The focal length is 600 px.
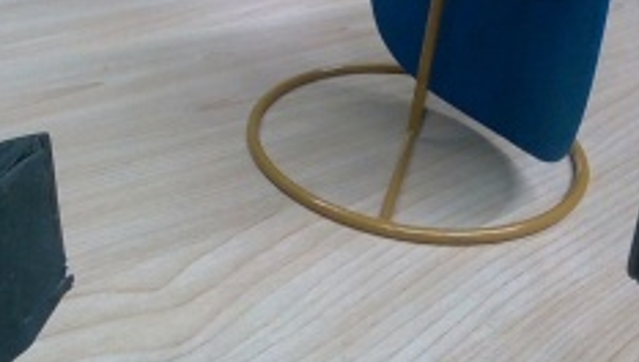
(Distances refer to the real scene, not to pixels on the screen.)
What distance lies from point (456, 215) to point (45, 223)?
0.607 ft

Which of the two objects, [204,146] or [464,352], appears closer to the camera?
[464,352]

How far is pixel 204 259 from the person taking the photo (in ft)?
0.706

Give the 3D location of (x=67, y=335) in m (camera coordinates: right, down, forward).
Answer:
(-0.078, 0.048, 0.183)

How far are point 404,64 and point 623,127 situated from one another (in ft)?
0.407

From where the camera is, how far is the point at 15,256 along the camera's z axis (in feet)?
0.265

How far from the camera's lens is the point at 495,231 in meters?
0.233

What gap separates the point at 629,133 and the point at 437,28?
13.0 cm

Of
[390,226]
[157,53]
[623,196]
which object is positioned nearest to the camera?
[390,226]

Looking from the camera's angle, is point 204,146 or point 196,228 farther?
point 204,146

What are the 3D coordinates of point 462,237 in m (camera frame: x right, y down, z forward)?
(0.054, 0.021, 0.231)

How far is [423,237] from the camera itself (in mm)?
230

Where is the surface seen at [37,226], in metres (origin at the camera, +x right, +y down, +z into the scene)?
(-0.042, 0.007, 0.086)

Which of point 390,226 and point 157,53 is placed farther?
point 157,53

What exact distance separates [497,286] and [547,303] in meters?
0.017

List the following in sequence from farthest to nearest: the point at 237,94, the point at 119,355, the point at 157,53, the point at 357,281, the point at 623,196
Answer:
1. the point at 157,53
2. the point at 237,94
3. the point at 623,196
4. the point at 357,281
5. the point at 119,355

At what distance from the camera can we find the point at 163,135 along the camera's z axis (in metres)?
0.283

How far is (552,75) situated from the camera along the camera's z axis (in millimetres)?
233

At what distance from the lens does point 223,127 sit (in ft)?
0.961

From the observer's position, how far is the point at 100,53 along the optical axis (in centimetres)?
35.6

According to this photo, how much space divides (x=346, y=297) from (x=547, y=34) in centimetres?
12.6

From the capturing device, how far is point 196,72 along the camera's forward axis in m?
0.343

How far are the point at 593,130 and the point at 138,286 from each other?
244 mm
